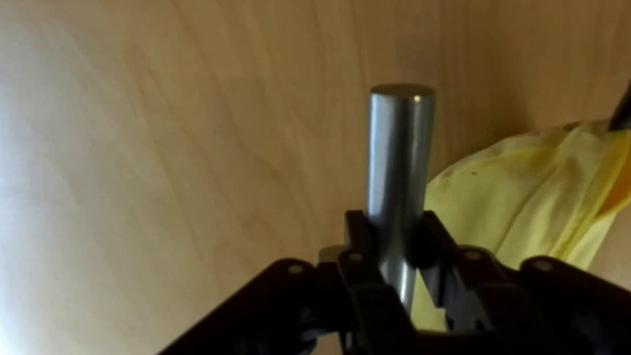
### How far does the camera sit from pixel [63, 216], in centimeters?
Looks like 28 cm.

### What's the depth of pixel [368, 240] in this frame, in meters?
The camera is 0.14 m from pixel [368, 240].

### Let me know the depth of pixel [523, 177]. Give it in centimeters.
Roughly 17 cm.

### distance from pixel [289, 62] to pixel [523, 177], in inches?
My estimate is 5 in.

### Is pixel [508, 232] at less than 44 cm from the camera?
yep

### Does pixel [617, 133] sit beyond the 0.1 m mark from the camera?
yep

